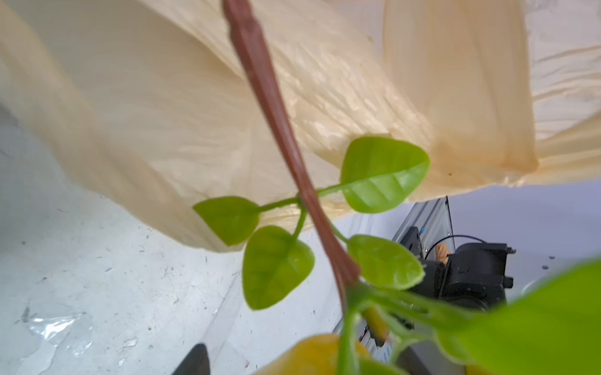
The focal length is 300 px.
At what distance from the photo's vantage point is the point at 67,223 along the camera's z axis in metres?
0.156

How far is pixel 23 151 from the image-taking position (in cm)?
14.4

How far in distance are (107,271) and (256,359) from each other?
13.8cm

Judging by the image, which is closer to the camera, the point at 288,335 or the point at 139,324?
the point at 139,324

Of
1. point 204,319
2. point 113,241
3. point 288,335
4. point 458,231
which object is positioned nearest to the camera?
point 113,241

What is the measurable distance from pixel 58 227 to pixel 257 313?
15.2 cm

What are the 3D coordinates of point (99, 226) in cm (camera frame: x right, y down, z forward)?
(-11.1, 2.0, 16.7)

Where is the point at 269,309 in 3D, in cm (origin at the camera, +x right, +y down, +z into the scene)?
(-2.7, 9.9, 26.1)

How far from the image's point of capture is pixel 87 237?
16.3 cm

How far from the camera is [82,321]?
0.160 m

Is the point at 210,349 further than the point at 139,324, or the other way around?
the point at 210,349

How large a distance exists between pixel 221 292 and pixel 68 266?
0.098 meters

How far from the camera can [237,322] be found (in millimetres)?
235

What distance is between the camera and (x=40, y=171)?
0.487ft

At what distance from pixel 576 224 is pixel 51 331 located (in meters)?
0.778

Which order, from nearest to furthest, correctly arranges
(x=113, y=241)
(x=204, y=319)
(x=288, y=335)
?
(x=113, y=241)
(x=204, y=319)
(x=288, y=335)

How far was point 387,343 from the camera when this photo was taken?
0.138m

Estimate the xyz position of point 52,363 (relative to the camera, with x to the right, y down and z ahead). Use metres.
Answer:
(-0.123, 0.082, 0.150)

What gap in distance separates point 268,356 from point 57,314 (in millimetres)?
161

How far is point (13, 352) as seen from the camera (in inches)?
5.48

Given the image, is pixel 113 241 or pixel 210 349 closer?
pixel 113 241

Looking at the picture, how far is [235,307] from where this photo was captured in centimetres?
23.4

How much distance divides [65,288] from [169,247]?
0.184 feet
